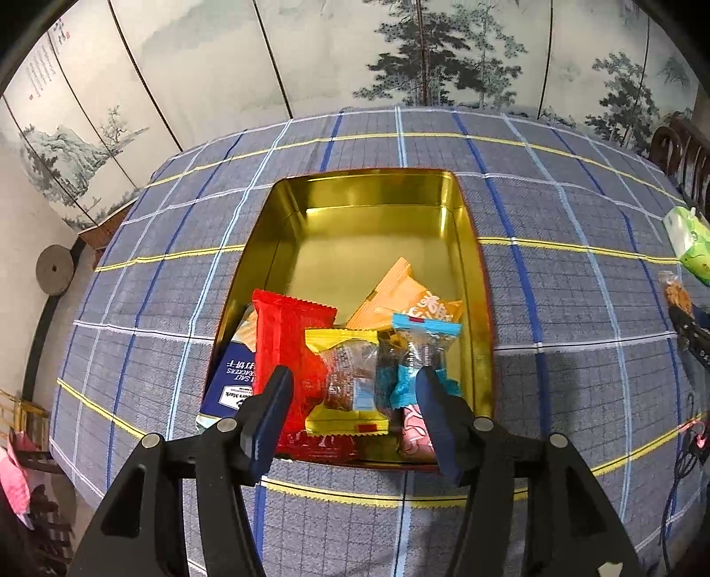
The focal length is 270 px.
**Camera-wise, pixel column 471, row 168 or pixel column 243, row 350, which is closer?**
Pixel column 243, row 350

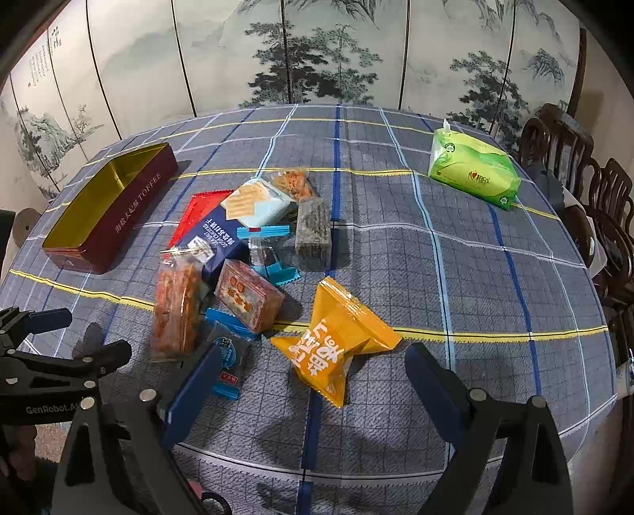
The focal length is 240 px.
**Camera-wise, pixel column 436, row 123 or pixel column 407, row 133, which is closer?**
Pixel column 407, row 133

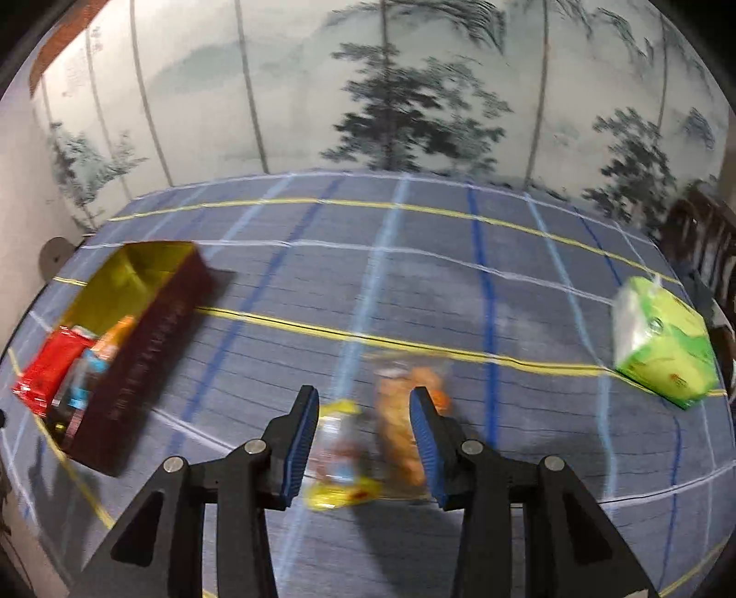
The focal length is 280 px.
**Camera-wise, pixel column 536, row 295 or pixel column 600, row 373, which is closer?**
Pixel column 600, row 373

